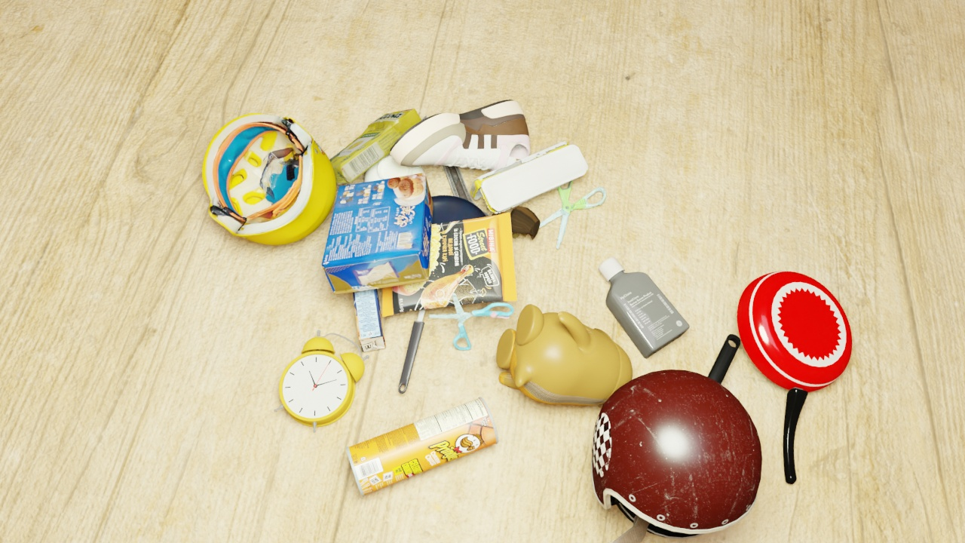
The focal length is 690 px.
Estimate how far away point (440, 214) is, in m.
1.145
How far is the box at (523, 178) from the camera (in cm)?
125.1
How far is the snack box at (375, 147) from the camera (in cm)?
122.9
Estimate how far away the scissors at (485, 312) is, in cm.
110.4
